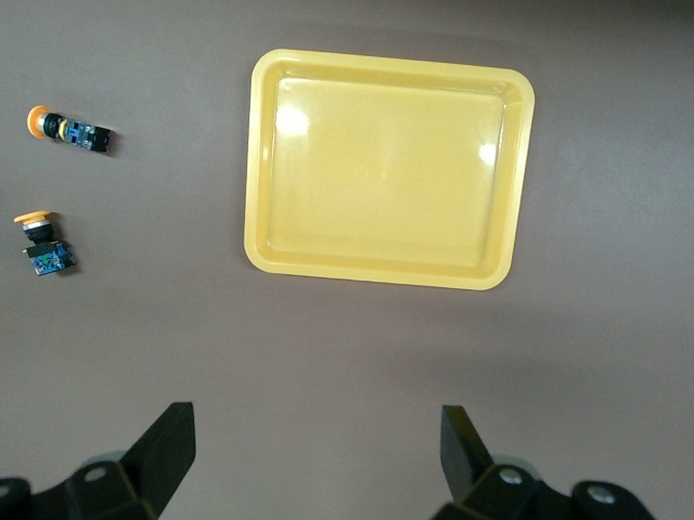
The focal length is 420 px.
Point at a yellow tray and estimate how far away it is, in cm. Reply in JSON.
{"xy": [386, 161], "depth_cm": 53.1}
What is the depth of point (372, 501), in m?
0.612
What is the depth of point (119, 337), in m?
0.574
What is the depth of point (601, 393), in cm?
58.0
